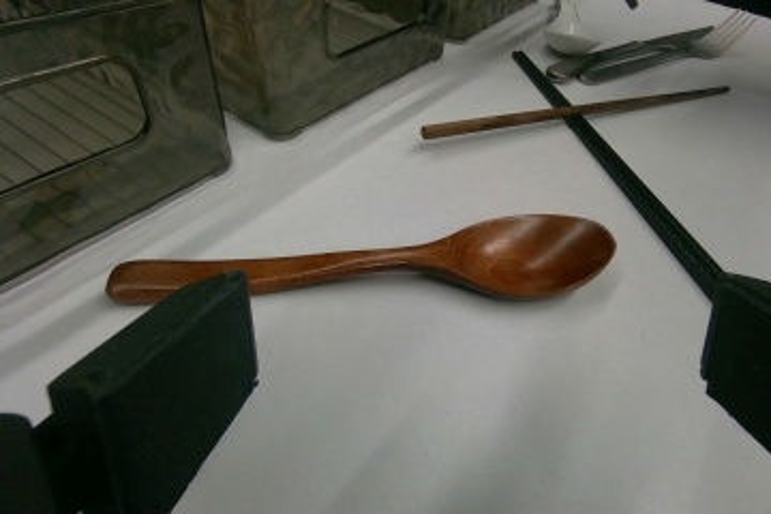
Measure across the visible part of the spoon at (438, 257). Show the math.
Physical size ≈ 17.8 cm
Opposite edges: (127, 261), (611, 256)
Size in pixels = √((611 - 127)² + (261 - 256)²) = 484 px
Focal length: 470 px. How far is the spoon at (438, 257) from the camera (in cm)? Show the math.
Distance from the camera = focal length · physical size / size in pixels = 470 · 17.8 / 484 = 17.3 cm
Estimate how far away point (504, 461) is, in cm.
14.0
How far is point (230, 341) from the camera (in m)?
0.077
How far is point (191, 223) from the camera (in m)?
0.188
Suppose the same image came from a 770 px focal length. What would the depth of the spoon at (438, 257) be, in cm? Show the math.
Distance from the camera = focal length · physical size / size in pixels = 770 · 17.8 / 484 = 28.3 cm
